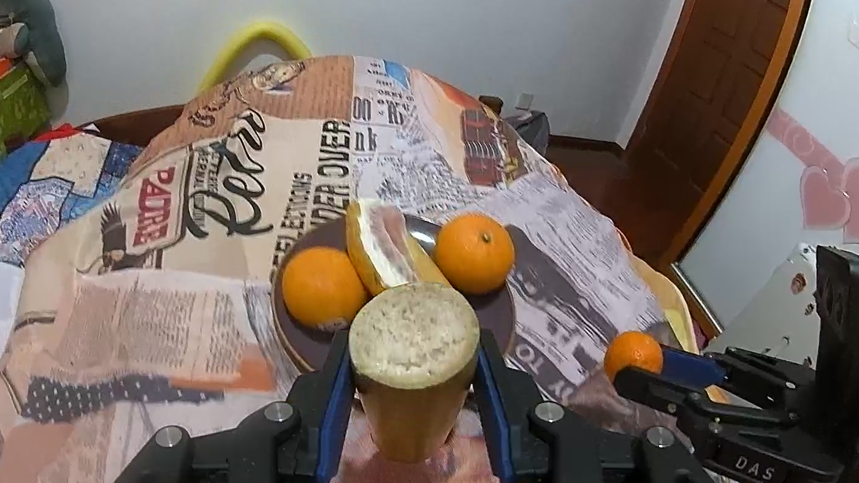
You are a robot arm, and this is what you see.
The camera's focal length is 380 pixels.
<question>Jaw opening for the small orange at (474, 249)?</question>
<answer>approx. 6.4 centimetres</answer>
<question>Based on this photo, what's the distance between the dark plate at (308, 346) and the small orange at (474, 249)?</question>
<answer>approx. 14.6 centimetres</answer>
<question>please estimate depth for the peeled pomelo wedge at (385, 255)</question>
<answer>approx. 26.2 centimetres</answer>
